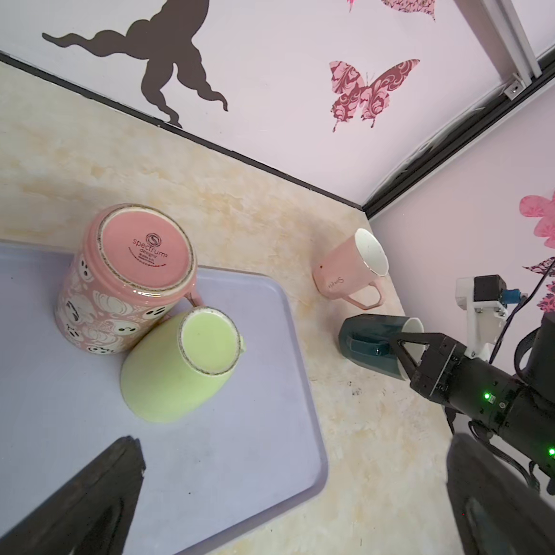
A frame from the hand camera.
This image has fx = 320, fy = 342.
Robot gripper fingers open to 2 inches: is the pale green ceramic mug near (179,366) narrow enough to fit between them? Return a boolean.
False
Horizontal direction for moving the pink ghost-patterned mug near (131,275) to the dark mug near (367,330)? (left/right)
Right.
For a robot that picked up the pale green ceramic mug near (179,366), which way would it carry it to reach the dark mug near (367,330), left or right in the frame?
Right.
